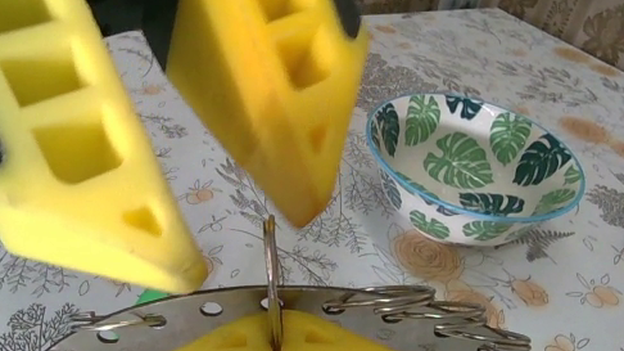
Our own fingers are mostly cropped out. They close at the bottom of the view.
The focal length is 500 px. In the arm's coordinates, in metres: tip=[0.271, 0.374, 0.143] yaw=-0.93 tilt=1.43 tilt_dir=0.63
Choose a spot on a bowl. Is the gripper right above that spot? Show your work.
Bowl: pixel (478, 162)
Spot straight below the gripper: below the picture
Offset right in the picture ≈ 0.152 m
Offset up in the picture ≈ 0.215 m
Picture right, in the arm's axes = (cos(yaw), sin(yaw)) = (cos(-0.93), sin(-0.93)) = (0.598, -0.802)
Picture up, in the arm's axes = (-sin(yaw), cos(yaw)) = (0.802, 0.598)
Move = offset right × picture right + offset up × picture up = 0.152 × (0.598, -0.802) + 0.215 × (0.802, 0.598) = (0.263, 0.007) m
New position = tip + move = (0.271, 0.374) + (0.263, 0.007) = (0.534, 0.381) m
Length of the move = √(0.263² + 0.007²) = 0.263 m
Lined up (within 0.02 m)? 0.263 ≥ 0.02, so no
